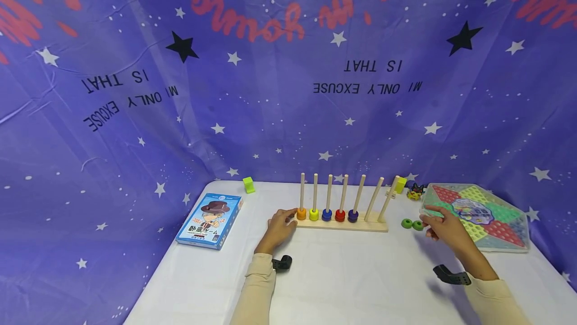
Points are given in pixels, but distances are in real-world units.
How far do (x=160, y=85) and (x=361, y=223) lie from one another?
2.240ft

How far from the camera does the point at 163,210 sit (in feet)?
1.949

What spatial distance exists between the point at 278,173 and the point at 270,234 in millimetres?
271

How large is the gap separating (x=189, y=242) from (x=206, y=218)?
82 millimetres

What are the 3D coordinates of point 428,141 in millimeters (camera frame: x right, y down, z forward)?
(419, -72, 641)

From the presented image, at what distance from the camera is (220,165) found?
0.756 metres

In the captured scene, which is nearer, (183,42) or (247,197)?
(183,42)

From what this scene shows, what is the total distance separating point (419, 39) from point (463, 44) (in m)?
0.106

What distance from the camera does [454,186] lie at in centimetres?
73.4

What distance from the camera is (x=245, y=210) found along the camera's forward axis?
27.85 inches

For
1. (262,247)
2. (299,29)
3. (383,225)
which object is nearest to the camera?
(299,29)

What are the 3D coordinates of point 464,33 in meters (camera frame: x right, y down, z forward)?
(0.374, -0.308, 0.452)

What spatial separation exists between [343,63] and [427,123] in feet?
1.035

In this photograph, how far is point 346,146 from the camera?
651 millimetres

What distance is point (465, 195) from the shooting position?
2.308ft

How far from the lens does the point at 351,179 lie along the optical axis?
2.531ft

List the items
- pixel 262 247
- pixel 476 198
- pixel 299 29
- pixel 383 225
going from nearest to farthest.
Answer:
1. pixel 299 29
2. pixel 262 247
3. pixel 383 225
4. pixel 476 198

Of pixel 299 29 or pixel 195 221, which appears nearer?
pixel 299 29

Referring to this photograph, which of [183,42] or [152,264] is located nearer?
[183,42]

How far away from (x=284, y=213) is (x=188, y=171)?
0.356m

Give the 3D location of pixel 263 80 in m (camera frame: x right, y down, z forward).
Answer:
(-0.065, -0.225, 0.522)

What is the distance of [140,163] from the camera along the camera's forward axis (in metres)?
0.498

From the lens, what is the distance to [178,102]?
0.575 metres
